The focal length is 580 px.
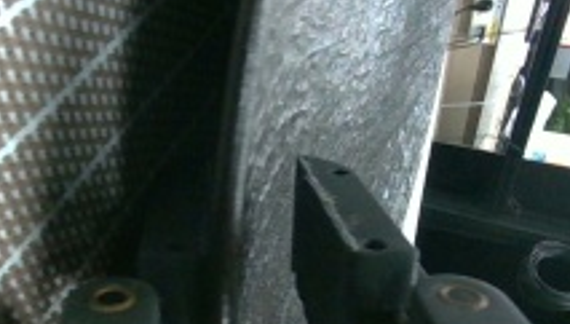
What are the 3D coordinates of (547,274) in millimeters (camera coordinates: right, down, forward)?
(581, 254, 1396)

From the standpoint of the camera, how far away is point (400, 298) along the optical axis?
7.6 cm

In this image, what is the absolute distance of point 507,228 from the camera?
1422 millimetres

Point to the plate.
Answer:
(359, 46)

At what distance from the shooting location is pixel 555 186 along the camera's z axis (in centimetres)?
144.9

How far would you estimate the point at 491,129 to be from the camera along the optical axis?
5.876 feet

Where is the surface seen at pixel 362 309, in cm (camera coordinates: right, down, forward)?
(0.9, 1.9, 7.6)

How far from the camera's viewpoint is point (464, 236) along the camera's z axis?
1.460 m

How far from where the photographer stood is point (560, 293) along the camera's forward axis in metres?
1.339

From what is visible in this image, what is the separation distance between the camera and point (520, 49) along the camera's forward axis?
176.0cm

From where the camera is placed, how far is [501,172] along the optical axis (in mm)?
1469
